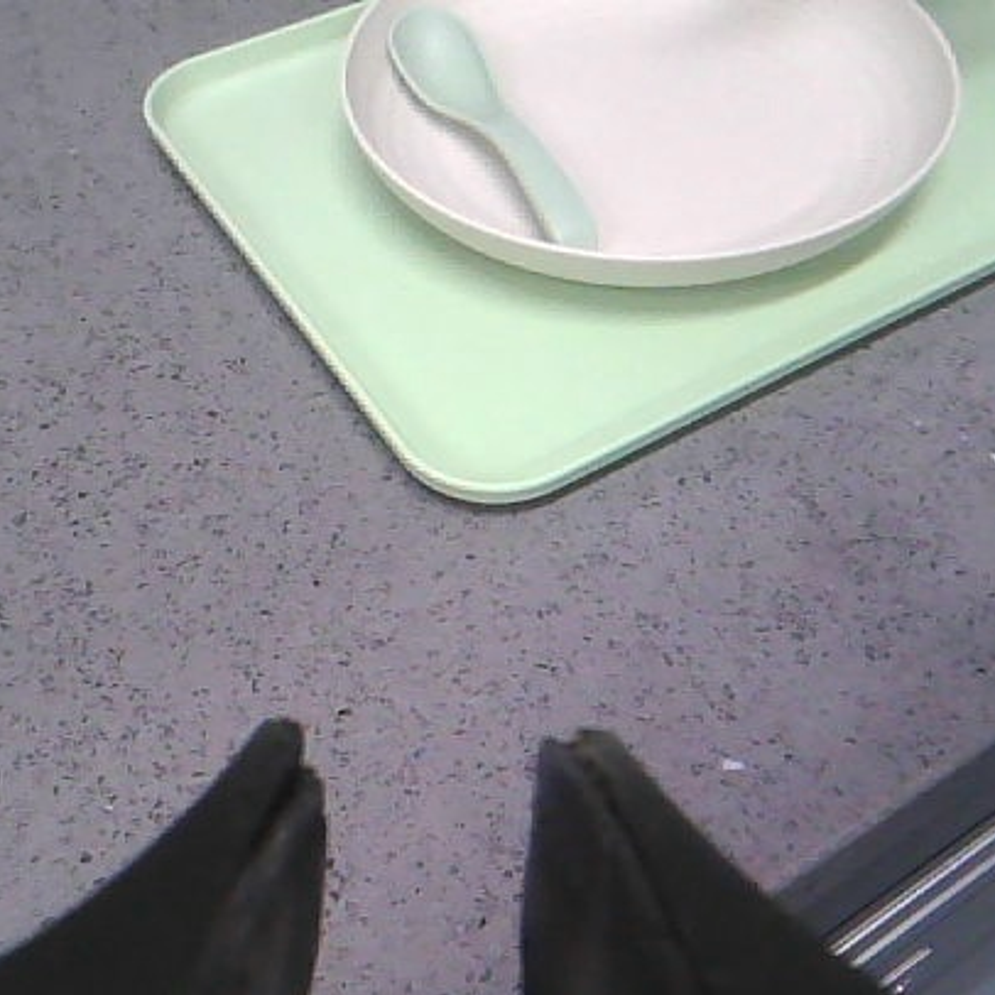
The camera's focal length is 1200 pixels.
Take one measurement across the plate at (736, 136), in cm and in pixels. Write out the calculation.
Real size ≈ 20.1 cm
Edges: (359, 143), (947, 143)
Size in pixels = 947 - 359 = 588 px
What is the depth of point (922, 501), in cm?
35.5
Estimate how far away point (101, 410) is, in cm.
39.0
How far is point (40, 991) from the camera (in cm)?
7.1
